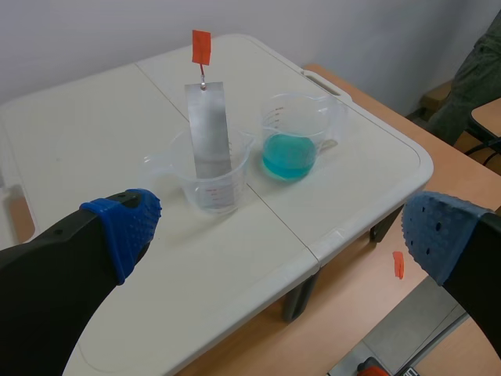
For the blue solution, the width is 7 centimetres.
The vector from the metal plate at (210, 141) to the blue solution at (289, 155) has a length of 11 centimetres.
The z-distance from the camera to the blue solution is 41 centimetres.
